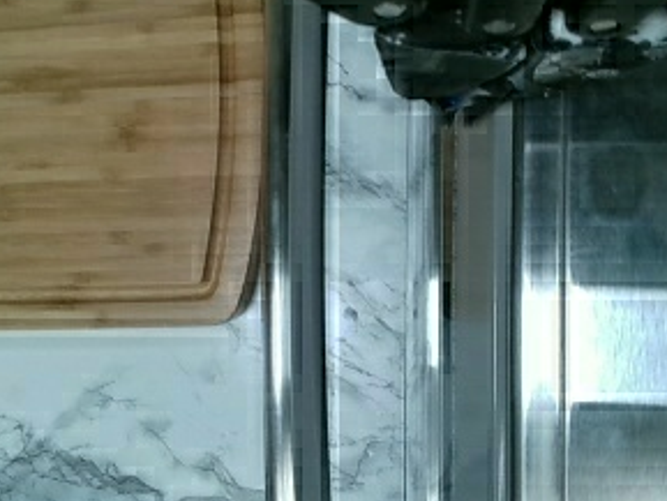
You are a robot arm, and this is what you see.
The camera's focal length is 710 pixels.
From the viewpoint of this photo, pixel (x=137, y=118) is 0.398 meters away.
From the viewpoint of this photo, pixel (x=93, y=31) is 0.402 meters away.
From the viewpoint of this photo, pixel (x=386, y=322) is 0.396 meters away.
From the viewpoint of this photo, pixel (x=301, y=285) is 0.174 meters away.
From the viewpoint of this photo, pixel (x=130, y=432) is 0.421 meters away.
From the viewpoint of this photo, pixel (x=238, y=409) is 0.411 meters away.
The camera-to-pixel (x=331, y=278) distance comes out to 0.401 meters.
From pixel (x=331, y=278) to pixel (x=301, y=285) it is 0.227 meters.
